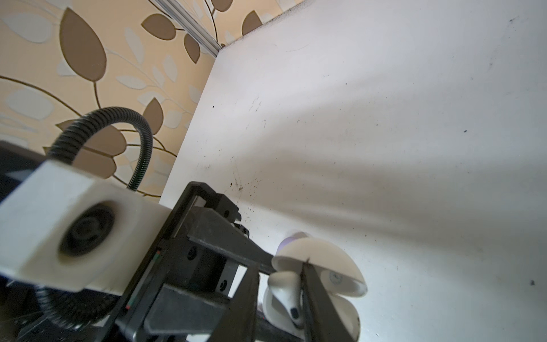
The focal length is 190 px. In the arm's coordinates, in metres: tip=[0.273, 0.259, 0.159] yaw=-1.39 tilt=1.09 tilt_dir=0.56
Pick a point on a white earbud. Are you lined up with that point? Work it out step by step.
White earbud: pixel (285, 295)
Spot straight below the gripper: (282, 275)
Error right in the image ≈ 0.003 m
Error up in the image ≈ -0.008 m
Image right, in the arm's axes = (cos(yaw), sin(yaw)) = (cos(-1.39), sin(-1.39)) = (0.180, -0.984)
Image up, in the arm's axes = (-sin(yaw), cos(yaw)) = (0.984, 0.180)
Move = error right · image right + error up · image up = 0.003 · (0.180, -0.984) + (-0.008) · (0.984, 0.180) = (-0.007, -0.004) m
Goal = tip + move = (0.273, 0.259) + (-0.007, -0.004) = (0.266, 0.255) m
Length of the move = √((-0.007)² + (-0.004)²) = 0.008 m
Lined up (within 0.02 m)? 0.008 < 0.02, so yes
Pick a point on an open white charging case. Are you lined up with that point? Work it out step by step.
Open white charging case: pixel (321, 257)
Spot straight below the gripper: (282, 275)
Error right in the image ≈ 0.019 m
Error up in the image ≈ 0.008 m
Image right, in the arm's axes = (cos(yaw), sin(yaw)) = (cos(-1.39), sin(-1.39)) = (0.180, -0.984)
Image up, in the arm's axes = (-sin(yaw), cos(yaw)) = (0.984, 0.180)
Move = error right · image right + error up · image up = 0.019 · (0.180, -0.984) + 0.008 · (0.984, 0.180) = (0.011, -0.017) m
Goal = tip + move = (0.273, 0.259) + (0.011, -0.017) = (0.284, 0.242) m
Length of the move = √(0.011² + (-0.017)²) = 0.02025 m
Lined up (within 0.02 m)? 0.02025 ≥ 0.02, so no
